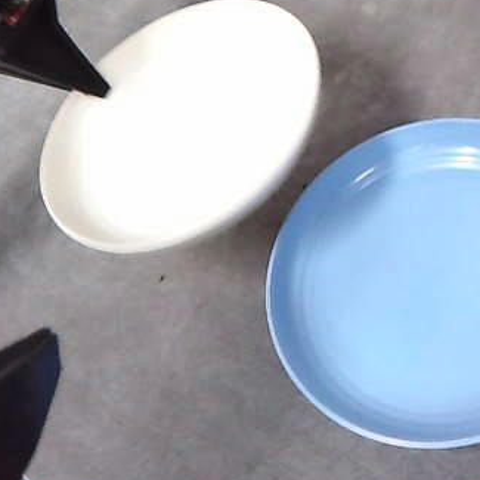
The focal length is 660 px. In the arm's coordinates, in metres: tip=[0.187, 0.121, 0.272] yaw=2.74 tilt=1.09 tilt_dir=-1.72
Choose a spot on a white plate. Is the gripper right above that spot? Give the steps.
White plate: at (197, 132)
Where the gripper would land: below the image
Error right in the image ≈ -0.152 m
Error up in the image ≈ 0.246 m
Image right, in the arm's axes = (cos(yaw), sin(yaw)) = (cos(2.74), sin(2.74)) = (-0.920, 0.391)
Image up, in the arm's axes = (-sin(yaw), cos(yaw)) = (-0.391, -0.920)
Move = error right × image right + error up × image up = -0.152 × (-0.920, 0.391) + 0.246 × (-0.391, -0.920) = (0.044, -0.286) m
Target = tip + move = (0.187, 0.121) + (0.044, -0.286) = (0.231, -0.165) m
Length of the move = √(0.044² + (-0.286)²) = 0.289 m
Lined up (within 0.02 m)? 0.289 ≥ 0.02, so no
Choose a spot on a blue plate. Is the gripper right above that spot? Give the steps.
Blue plate: at (430, 260)
Where the gripper would land: below the image
Error right in the image ≈ -0.023 m
Error up in the image ≈ 0.156 m
Image right, in the arm's axes = (cos(yaw), sin(yaw)) = (cos(2.74), sin(2.74)) = (-0.920, 0.391)
Image up, in the arm's axes = (-sin(yaw), cos(yaw)) = (-0.391, -0.920)
Move = error right × image right + error up × image up = -0.023 × (-0.920, 0.391) + 0.156 × (-0.391, -0.920) = (-0.040, -0.153) m
Target = tip + move = (0.187, 0.121) + (-0.040, -0.153) = (0.147, -0.032) m
Length of the move = √((-0.040)² + (-0.153)²) = 0.158 m
Lined up (within 0.02 m)? 0.158 ≥ 0.02, so no
